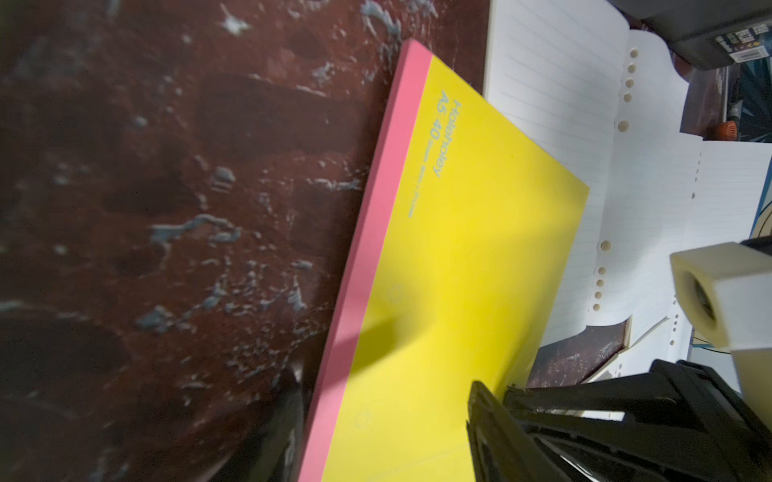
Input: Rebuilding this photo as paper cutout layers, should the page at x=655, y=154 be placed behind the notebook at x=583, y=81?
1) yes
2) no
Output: 1
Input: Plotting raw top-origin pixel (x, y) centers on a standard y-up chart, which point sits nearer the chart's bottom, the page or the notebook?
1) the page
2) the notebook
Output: 2
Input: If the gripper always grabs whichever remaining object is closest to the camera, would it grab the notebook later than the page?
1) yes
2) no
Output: 2
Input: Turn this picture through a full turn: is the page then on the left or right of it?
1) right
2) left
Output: 1
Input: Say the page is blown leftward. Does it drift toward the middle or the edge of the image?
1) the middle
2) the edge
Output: 1
